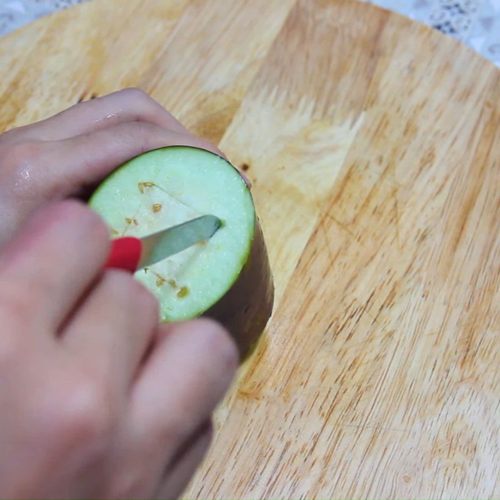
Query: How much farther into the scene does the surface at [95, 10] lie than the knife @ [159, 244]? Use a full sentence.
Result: Behind the knife @ [159, 244], at a greater camera distance, sits the surface at [95, 10], by 0.192 m.
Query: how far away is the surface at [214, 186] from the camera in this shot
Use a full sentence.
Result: Looking through the camera, the surface at [214, 186] is about 0.383 m away.
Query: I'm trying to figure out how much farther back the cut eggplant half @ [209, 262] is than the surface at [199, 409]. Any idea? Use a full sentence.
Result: The additional distance from the camera to the cut eggplant half @ [209, 262], beyond the surface at [199, 409], is 0.080 m.
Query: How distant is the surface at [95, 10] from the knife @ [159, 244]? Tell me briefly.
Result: The knife @ [159, 244] and the surface at [95, 10] are 0.237 m apart.
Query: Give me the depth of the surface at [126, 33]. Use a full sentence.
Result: The photo places the surface at [126, 33] at a depth of 0.516 m.
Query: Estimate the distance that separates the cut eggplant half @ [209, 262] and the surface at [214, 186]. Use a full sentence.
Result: Between the cut eggplant half @ [209, 262] and the surface at [214, 186], the distance is 0.034 m.
